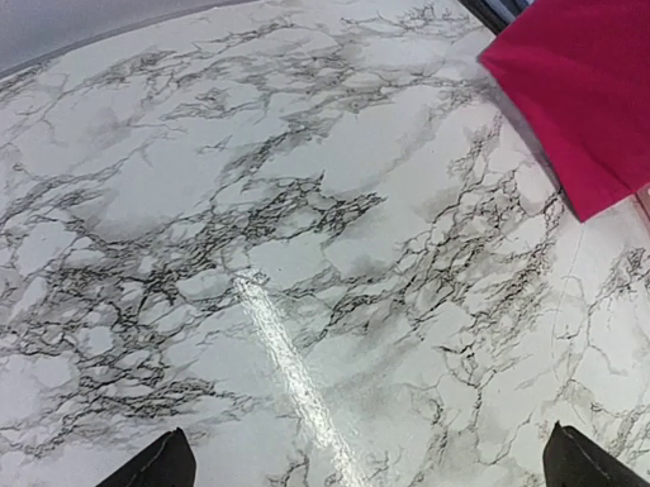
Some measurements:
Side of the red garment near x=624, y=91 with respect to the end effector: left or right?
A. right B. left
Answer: A. right
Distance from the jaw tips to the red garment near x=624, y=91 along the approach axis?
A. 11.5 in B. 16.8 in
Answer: A. 11.5 in
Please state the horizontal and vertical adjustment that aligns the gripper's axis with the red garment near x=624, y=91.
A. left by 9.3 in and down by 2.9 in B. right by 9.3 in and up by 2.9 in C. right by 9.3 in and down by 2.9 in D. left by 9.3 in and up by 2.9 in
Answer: B. right by 9.3 in and up by 2.9 in
